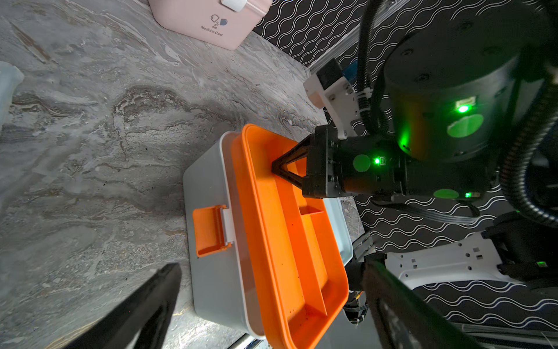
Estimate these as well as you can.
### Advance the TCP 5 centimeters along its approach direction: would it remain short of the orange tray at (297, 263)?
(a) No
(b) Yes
b

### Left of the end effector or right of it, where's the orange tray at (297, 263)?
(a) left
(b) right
b

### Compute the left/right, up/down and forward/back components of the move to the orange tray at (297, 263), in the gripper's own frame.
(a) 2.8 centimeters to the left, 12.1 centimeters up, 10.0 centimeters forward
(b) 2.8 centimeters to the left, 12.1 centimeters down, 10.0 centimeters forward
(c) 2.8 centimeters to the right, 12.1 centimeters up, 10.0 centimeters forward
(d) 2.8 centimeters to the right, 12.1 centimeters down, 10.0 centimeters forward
d

